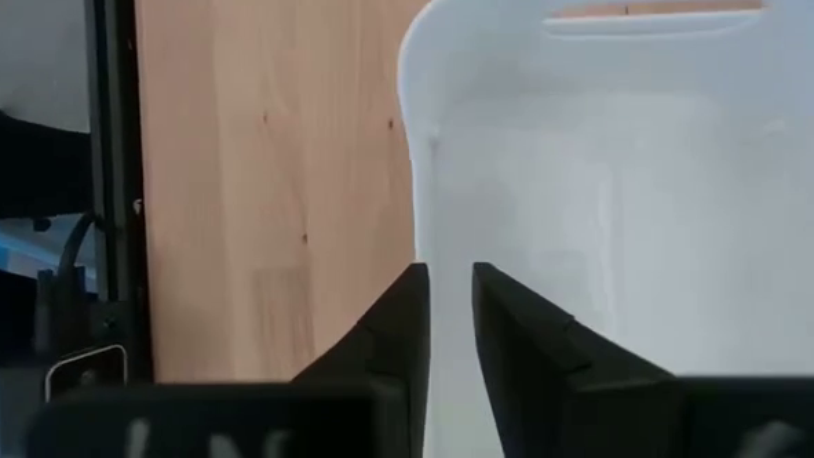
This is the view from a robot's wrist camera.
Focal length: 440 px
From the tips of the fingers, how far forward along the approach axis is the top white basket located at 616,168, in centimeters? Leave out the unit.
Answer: 10.3
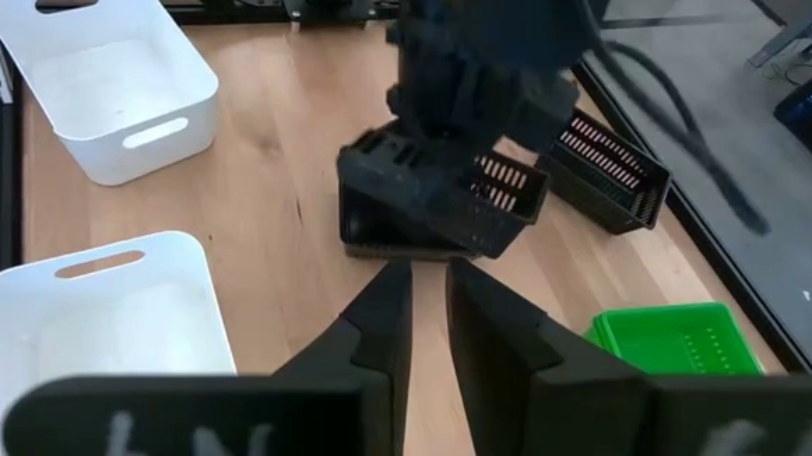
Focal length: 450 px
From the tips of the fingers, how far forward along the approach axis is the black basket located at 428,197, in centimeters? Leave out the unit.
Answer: 16.3
